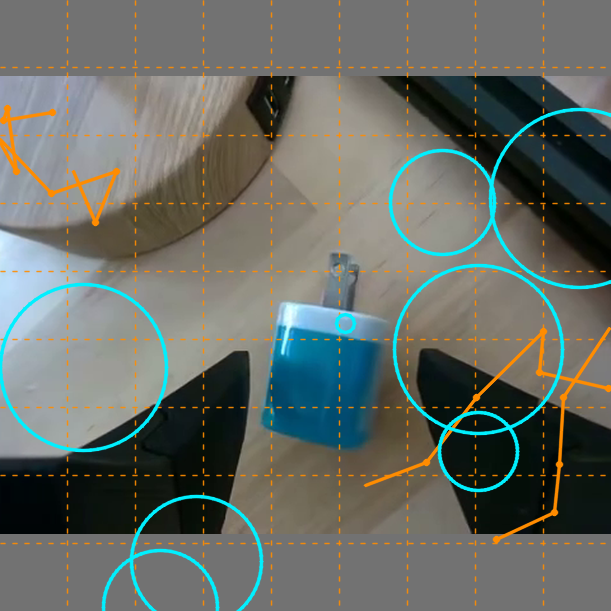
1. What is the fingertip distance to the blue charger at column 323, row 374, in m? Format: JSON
{"answer_m": 0.006}
